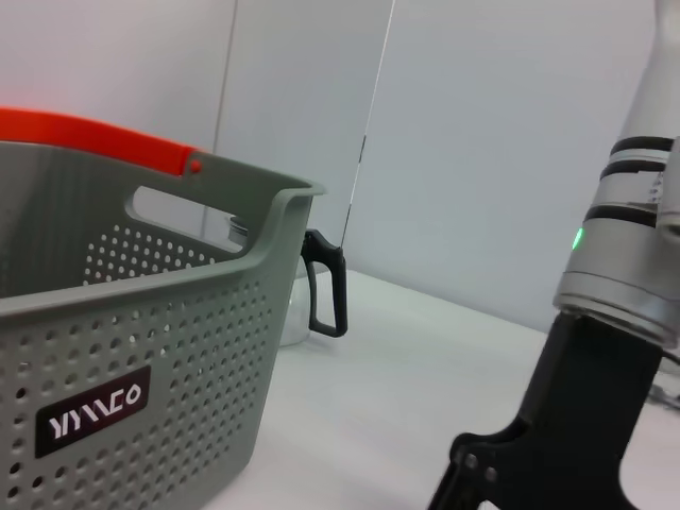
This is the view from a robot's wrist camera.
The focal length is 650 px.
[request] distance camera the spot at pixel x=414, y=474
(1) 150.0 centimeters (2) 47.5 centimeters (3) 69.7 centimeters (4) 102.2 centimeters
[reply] (2) 47.5 centimeters
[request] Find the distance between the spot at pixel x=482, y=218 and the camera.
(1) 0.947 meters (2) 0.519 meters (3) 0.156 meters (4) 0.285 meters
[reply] (1) 0.947 meters
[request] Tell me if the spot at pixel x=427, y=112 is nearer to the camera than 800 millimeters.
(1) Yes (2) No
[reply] (2) No
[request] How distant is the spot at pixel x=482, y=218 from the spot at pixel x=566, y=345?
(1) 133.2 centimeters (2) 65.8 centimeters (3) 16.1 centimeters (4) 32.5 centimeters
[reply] (2) 65.8 centimeters
